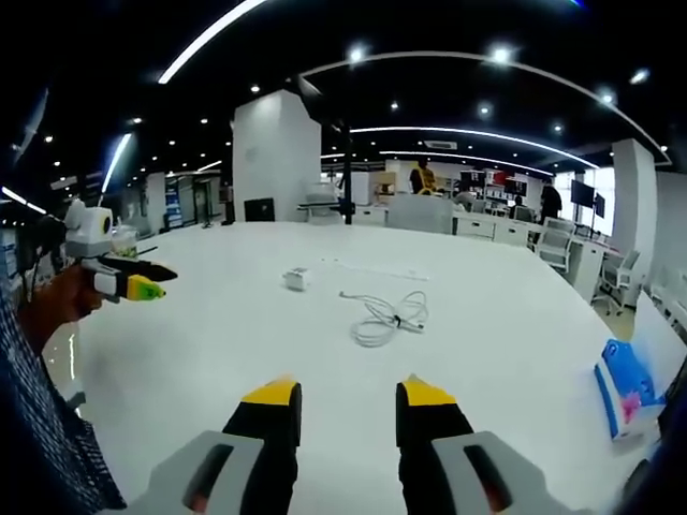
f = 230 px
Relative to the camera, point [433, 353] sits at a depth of 244 mm.
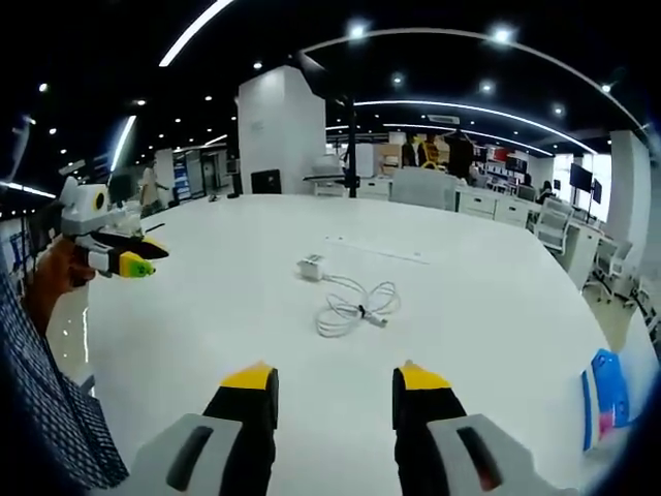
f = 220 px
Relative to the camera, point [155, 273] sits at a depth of 402 mm.
